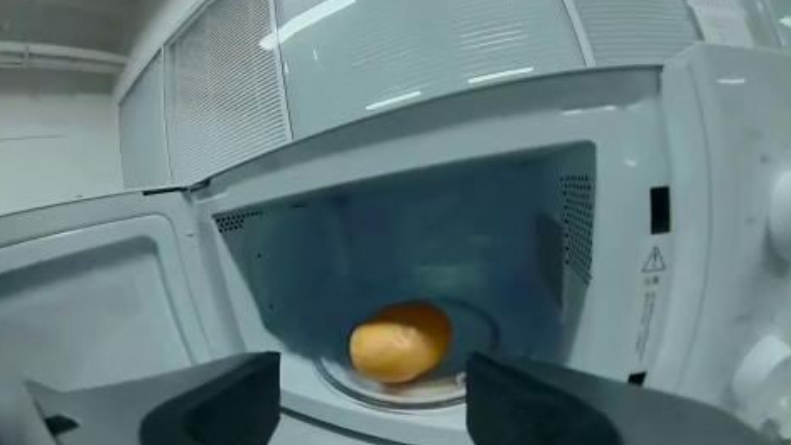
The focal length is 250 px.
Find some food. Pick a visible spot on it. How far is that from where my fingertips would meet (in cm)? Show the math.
Where the fingertips would meet: pixel (350, 351), depth ≈ 10.7 cm
Food: pixel (400, 343), depth ≈ 18.4 cm
Forward = object depth - fingertip depth = 18.4 - 10.7 = 7.7 cm
Right of the fingertips ≈ 3.3 cm
Down from the fingertips ≈ 3.2 cm
Straight-line distance = √(forward² + right² + down²) = √(7.7² + 3.3² + 3.2²) = 9.0 cm
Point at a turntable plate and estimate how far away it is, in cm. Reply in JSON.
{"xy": [422, 391], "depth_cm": 18.6}
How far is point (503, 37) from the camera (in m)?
0.60
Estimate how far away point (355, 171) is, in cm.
14.1
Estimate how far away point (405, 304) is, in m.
0.22
